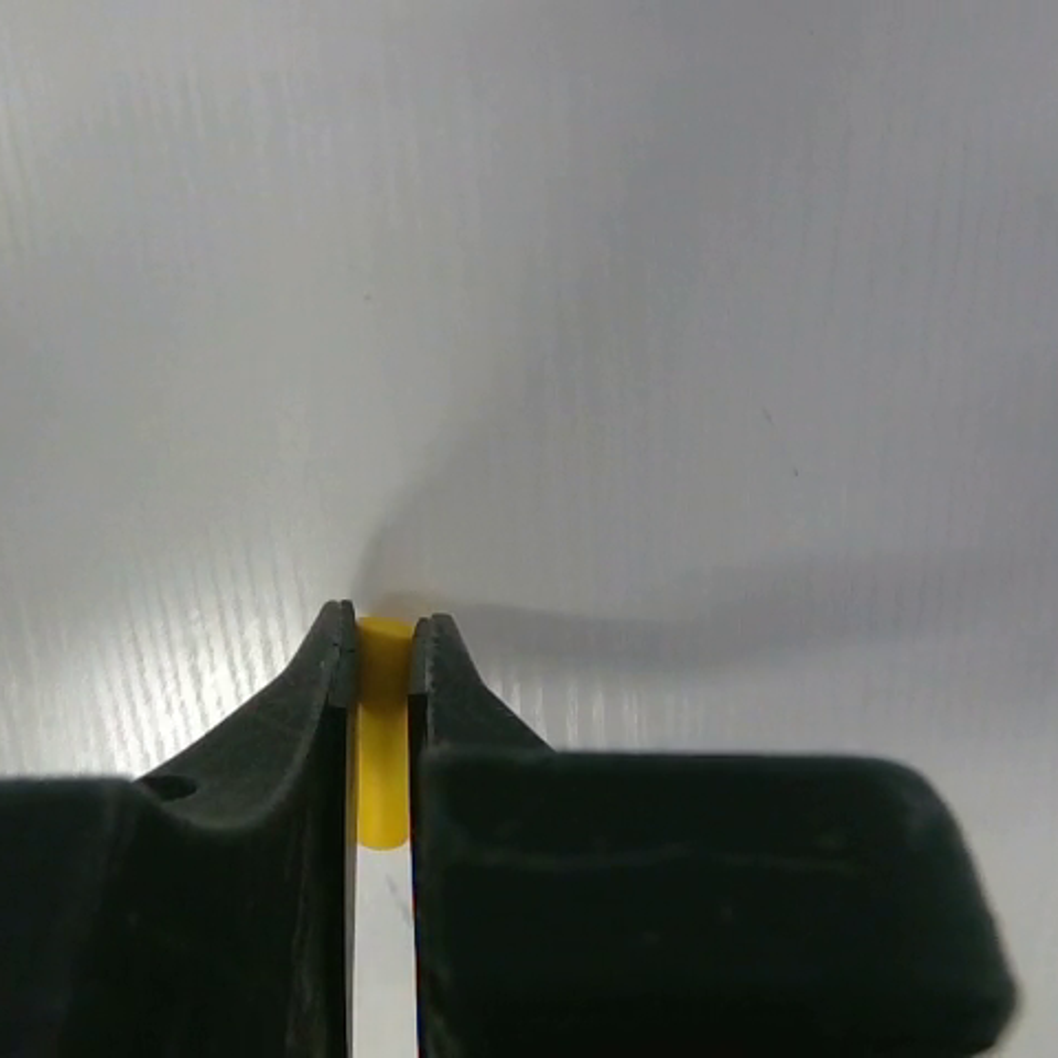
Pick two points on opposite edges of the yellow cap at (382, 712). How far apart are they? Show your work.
Real size ≈ 4.1 cm
Endpoints: (380, 849), (385, 620)
Size in the image = sqrt((385 - 380)^2 + (849 - 620)^2) = 229 px
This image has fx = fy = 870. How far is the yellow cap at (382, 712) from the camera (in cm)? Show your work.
Depth = focal length * real size / size in the image = 870 * 4.1 / 229 = 15.6 cm
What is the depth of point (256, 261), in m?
0.143
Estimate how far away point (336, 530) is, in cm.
15.5
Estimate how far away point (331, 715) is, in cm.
9.8
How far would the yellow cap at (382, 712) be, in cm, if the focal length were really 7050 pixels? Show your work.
Depth = focal length * real size / size in the image = 7050 * 4.1 / 229 = 126.2 cm
